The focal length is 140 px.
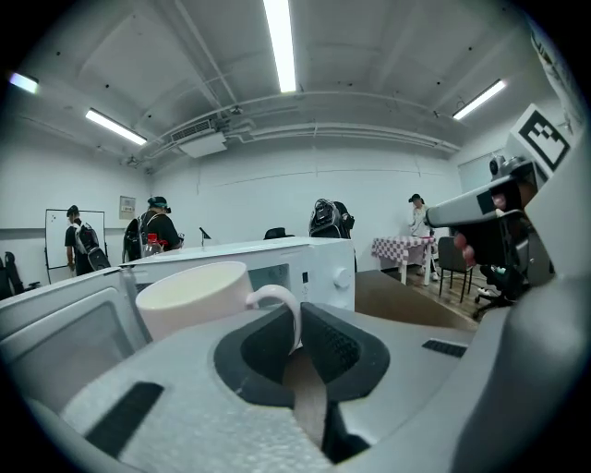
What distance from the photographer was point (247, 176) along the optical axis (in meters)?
2.640

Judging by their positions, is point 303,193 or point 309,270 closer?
point 309,270

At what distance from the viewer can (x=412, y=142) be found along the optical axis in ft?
7.192

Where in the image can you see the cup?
(189, 298)

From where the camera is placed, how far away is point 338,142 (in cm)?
255.7

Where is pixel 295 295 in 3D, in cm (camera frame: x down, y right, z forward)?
(12.1, 0.1, 26.7)

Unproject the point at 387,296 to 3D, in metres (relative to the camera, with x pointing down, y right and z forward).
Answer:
(0.242, 0.362, 0.470)

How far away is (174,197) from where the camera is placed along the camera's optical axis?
2671 mm

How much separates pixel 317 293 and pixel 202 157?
12.325 feet

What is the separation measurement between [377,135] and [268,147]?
2202 millimetres

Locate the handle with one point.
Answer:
(281,296)

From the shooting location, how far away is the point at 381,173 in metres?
2.553

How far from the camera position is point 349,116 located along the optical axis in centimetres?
230.2

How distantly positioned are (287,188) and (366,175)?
162.8 centimetres

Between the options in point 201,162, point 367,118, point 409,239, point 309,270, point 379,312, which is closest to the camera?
point 309,270

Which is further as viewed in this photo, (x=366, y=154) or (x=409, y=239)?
(x=366, y=154)

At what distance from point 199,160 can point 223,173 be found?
81.0 centimetres

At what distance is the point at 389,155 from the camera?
2.529 meters

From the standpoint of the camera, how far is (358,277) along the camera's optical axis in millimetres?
704
